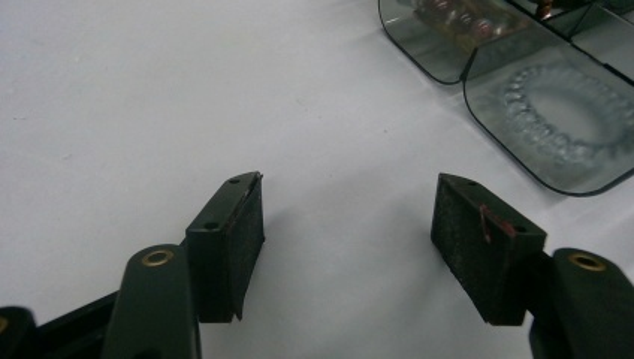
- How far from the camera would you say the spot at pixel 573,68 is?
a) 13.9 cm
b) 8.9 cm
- b)
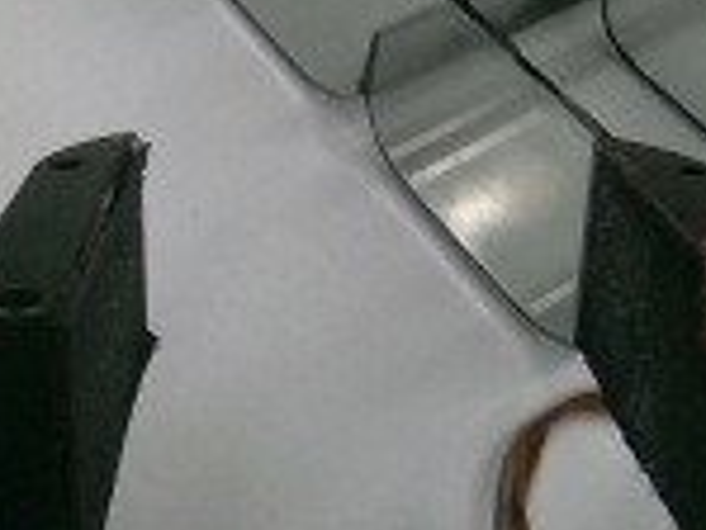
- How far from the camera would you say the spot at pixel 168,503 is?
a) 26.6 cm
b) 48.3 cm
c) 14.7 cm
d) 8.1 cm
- c)
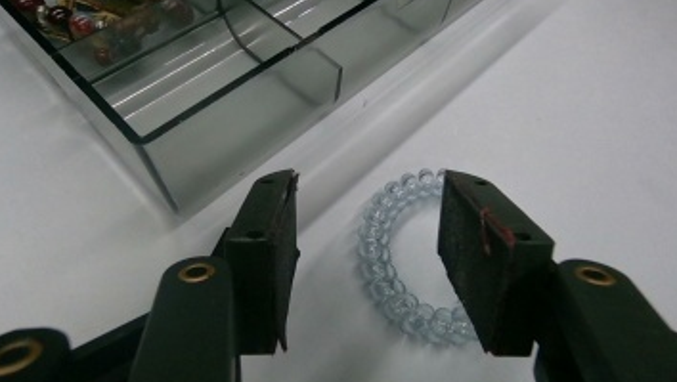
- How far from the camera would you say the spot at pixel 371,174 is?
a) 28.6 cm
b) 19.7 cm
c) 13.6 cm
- c)
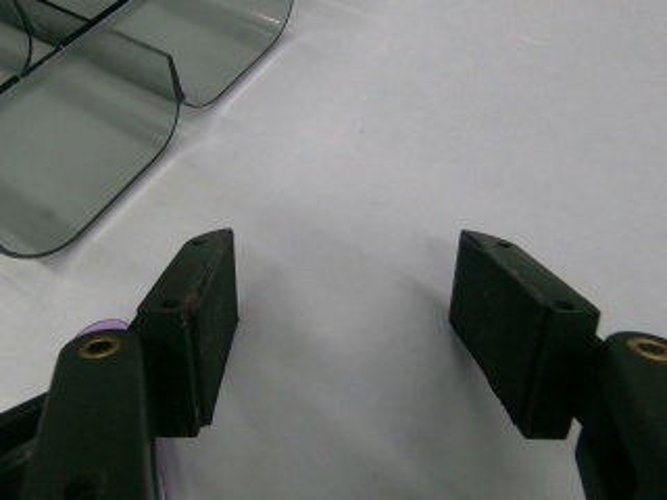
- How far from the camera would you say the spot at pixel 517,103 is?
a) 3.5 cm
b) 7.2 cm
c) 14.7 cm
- c)
